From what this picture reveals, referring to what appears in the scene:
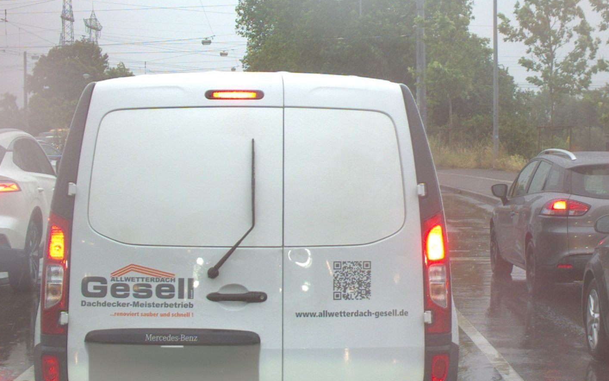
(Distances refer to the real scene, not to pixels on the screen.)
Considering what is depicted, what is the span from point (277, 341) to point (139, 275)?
60 centimetres

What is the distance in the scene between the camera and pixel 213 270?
5774 mm

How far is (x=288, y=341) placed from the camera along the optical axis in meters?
5.77

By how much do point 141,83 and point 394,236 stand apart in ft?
3.80

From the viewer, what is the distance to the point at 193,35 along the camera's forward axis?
5.77 metres

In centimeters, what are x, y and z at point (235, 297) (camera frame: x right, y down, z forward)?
(-27, 42, 578)

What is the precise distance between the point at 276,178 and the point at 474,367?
1.08 meters

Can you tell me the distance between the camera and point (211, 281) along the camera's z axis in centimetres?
578

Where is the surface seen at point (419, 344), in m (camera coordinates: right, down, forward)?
(0.45, 0.60, 5.81)

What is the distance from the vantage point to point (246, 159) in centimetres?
578

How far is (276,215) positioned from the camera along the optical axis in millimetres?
5770

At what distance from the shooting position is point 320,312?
5801 mm

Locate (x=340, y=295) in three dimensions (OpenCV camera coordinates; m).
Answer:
(0.14, 0.41, 5.80)

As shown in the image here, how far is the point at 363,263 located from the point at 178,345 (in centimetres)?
79

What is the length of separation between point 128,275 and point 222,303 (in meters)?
0.38

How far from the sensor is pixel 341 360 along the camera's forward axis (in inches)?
228

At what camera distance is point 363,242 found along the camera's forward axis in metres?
5.80

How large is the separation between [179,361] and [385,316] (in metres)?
0.82
